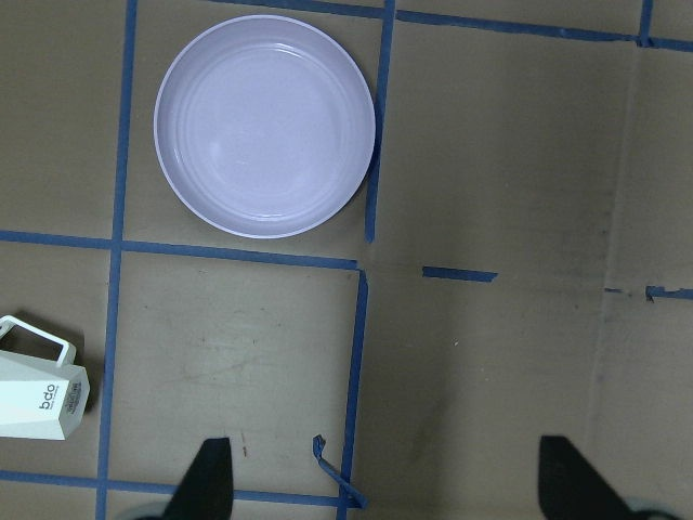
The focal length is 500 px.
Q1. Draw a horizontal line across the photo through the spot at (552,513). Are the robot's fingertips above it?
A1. Yes

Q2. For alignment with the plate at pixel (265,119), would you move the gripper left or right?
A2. left

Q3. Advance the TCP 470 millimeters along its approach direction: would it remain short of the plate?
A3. No

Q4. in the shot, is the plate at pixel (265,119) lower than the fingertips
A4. No

